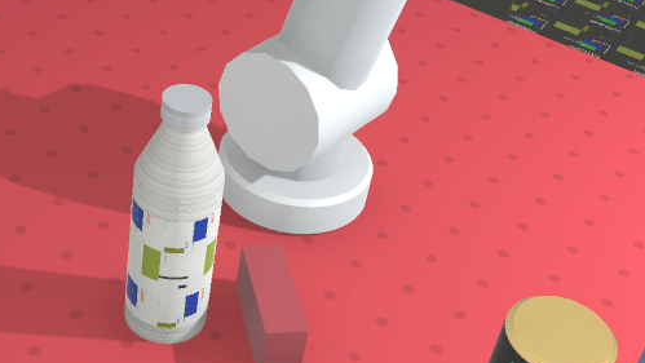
1. The block near (x=270, y=310): more than 400 mm from the lens or not?
yes
2. Quick one: the bottle near (x=175, y=221) or point (x=372, y=127), which is farther out from the camera?
point (x=372, y=127)
3. Quick one: point (x=344, y=8) nearer the lens than point (x=371, y=207)?
yes
4. Depth of point (x=544, y=89) from the viewer (millimeters)?
1093 mm
5. Report the depth value at point (x=560, y=321). (in millimeters)
647 mm
6. From where this photo was taken, how far away is point (x=124, y=141) (millimeters)?
918 mm
7. If you stretched a string from the block near (x=270, y=310) straight to point (x=371, y=207), how long would it be (millimeters)?
198 mm
8. please estimate depth for point (x=358, y=113)
(in millimeters)
826 mm
